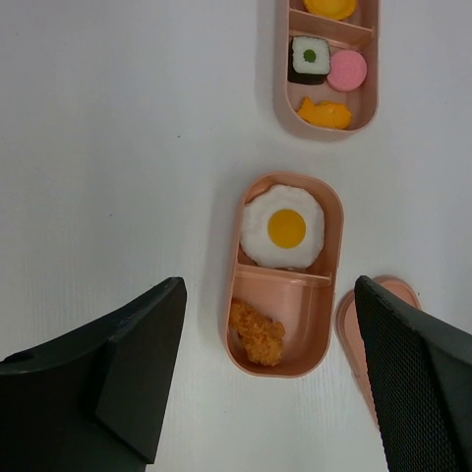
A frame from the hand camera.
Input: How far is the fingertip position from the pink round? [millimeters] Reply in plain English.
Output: 330mm away.
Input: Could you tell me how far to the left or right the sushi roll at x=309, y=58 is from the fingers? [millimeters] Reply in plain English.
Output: Roughly 41mm to the right.
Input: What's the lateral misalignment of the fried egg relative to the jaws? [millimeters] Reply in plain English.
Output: 17mm to the right, more or less.
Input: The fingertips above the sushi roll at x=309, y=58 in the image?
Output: No.
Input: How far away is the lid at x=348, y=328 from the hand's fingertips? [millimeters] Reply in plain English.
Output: I estimate 283mm.
